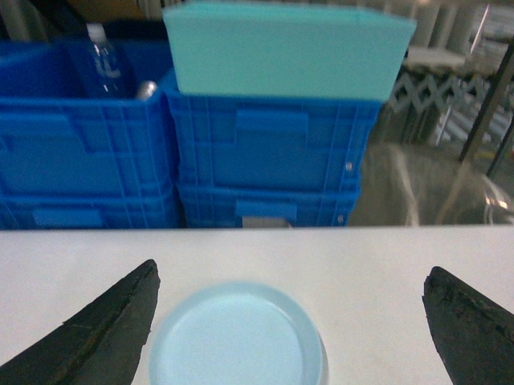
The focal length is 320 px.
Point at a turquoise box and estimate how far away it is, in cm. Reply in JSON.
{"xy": [280, 48], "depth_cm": 40.8}
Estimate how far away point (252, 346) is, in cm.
36.6
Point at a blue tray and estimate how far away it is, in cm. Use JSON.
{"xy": [236, 336], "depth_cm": 37.5}
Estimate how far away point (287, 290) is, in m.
0.435
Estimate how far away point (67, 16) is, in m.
1.123
